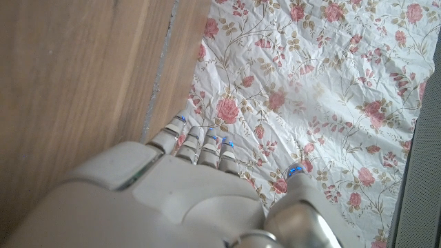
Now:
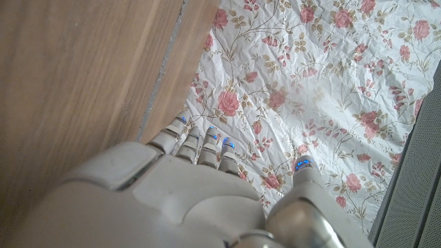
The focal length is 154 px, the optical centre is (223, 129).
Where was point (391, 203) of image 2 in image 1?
[406, 192]
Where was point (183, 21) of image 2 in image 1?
[173, 34]
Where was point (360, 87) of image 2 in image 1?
[359, 78]
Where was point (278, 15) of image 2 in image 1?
[268, 17]
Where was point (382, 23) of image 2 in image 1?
[373, 11]
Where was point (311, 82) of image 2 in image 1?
[309, 79]
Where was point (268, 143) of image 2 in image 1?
[273, 147]
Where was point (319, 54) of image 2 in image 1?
[314, 50]
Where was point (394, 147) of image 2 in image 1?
[403, 135]
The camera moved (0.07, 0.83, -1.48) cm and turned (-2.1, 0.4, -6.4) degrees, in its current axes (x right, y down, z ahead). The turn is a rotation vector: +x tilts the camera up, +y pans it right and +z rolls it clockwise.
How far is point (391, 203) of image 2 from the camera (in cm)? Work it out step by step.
Match in image 1: (406, 192)
Lens distortion: small, but non-square pixels can throw off triangulation
Depth by eye ≈ 105.9 cm
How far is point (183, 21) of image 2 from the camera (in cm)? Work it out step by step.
Match in image 1: (173, 34)
Lens distortion: small, but non-square pixels can throw off triangulation
Depth by eye ≈ 28.2 cm
